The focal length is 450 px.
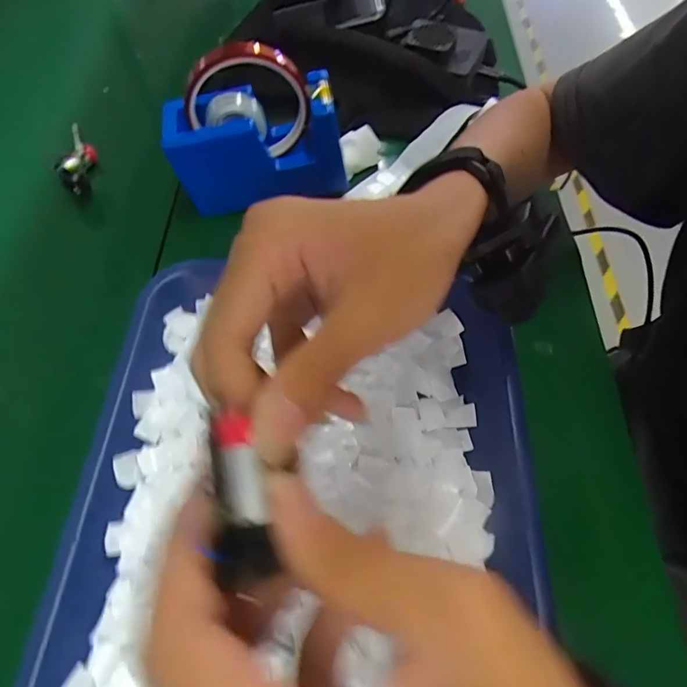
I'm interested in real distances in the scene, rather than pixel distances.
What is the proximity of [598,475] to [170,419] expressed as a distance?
1.202ft

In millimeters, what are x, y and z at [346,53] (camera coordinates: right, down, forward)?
(2, -268, 416)

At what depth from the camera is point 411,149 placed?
0.418 meters

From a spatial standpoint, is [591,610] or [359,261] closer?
[359,261]

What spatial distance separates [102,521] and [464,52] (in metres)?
0.496

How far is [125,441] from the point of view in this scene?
0.270 metres

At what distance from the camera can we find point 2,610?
46.6cm

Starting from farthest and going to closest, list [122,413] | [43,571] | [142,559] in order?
1. [43,571]
2. [122,413]
3. [142,559]

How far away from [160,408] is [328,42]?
352mm

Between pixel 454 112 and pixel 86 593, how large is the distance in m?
0.454

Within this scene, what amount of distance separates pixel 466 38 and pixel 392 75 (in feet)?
0.277

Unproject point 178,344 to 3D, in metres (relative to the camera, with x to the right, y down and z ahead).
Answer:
(-0.114, 0.001, 0.312)

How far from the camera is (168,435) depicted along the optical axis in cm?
28.2

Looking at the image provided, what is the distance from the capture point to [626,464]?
399 millimetres

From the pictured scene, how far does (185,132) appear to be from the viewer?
32.5 centimetres

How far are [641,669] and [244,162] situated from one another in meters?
0.482

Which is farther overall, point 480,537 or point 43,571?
point 43,571

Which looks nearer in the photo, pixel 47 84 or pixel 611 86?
pixel 611 86

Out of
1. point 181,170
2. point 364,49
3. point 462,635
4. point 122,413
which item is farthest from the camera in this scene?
point 364,49

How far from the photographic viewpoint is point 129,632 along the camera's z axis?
0.752 feet

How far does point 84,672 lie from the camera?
0.727 feet

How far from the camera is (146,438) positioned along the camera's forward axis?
0.911 ft

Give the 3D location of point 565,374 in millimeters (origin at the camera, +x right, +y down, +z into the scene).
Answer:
(204, 29, 416)
